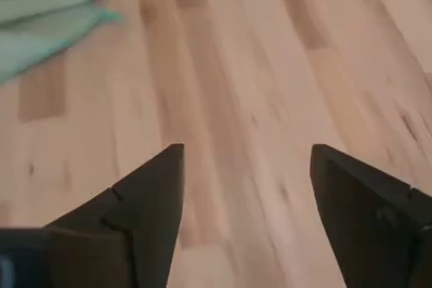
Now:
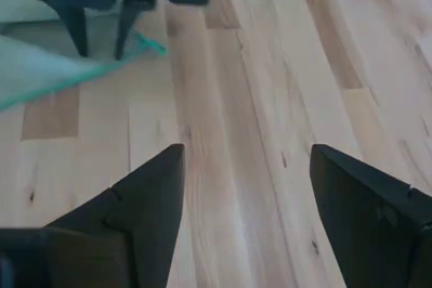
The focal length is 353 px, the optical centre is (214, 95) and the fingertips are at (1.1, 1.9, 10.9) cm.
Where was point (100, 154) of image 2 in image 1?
[88, 128]
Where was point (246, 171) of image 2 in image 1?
[220, 139]
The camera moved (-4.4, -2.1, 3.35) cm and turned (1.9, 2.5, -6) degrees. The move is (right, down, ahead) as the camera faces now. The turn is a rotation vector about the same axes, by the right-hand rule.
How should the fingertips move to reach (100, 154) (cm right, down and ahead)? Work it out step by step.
In image 1: (88, 128)
Lens distortion: small
With the camera's turn undone = (88, 128) rotated by (-1.9, -2.5, 6) degrees = (66, 126)
Shift in x = 66 - 100 = -34 px
Pixels from centre = 66 - 214 = -148 px
Depth = (focal length * move right - pixels from centre * move ahead) / shift = (353 * (-4.4) - (-148) * 3.35) / (-34) = (-1553.2 - (-495.8)) / (-34) = -1057.4 / (-34) = 31.1 cm
Right of the camera = (x - centre x) * depth / focal length = (100 - 214) * 31.1 / 353 = -10.0 cm
Down from the camera = (y - centre y) * depth / focal length = (154 - 95) * 31.1 / 353 = 5.2 cm
From the fingertips = (right, down, depth) - fingertips = (-10.0, 5.2, 31.1) - (1.1, 1.9, 10.9) = (-11.1, 3.3, 20.2) cm
Would closing now pinch that exact spot? no
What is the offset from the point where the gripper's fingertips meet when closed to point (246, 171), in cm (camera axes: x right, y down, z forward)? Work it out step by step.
In image 1: (220, 139)
Lens distortion: small
With the camera's turn undone = (220, 139) rotated by (-1.9, -2.5, 6) degrees = (199, 151)
Shift in x = 199 - 246 = -47 px
Pixels from centre = 199 - 214 = -15 px
Depth = (focal length * move right - pixels from centre * move ahead) / shift = (353 * (-4.4) - (-15) * 3.35) / (-47) = (-1553.2 - (-50.25)) / (-47) = -1502.95 / (-47) = 32.0 cm
Right of the camera = (x - centre x) * depth / focal length = (246 - 214) * 32.0 / 353 = 2.9 cm
Down from the camera = (y - centre y) * depth / focal length = (171 - 95) * 32.0 / 353 = 6.9 cm
From the fingertips = (right, down, depth) - fingertips = (2.9, 6.9, 32.0) - (1.1, 1.9, 10.9) = (1.8, 5.0, 21.1) cm
Would closing now pinch that exact spot? no
